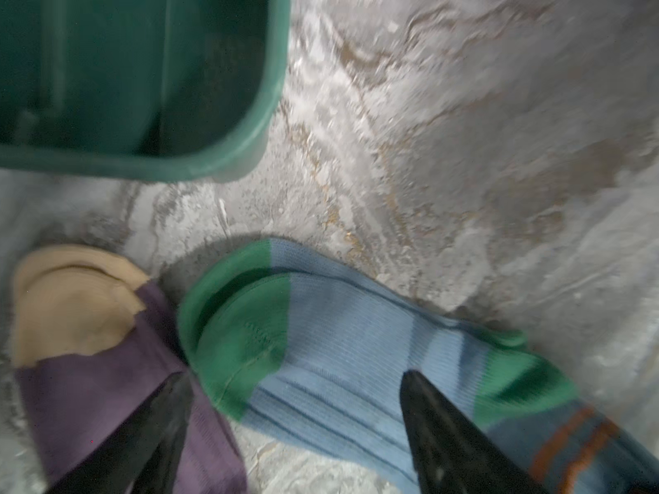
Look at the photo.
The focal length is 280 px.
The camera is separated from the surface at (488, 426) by 17 cm.
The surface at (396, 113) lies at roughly 16 cm from the camera.
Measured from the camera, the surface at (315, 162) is 15 cm away.
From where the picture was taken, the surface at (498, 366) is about 16 cm away.
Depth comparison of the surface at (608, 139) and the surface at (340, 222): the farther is the surface at (608, 139).
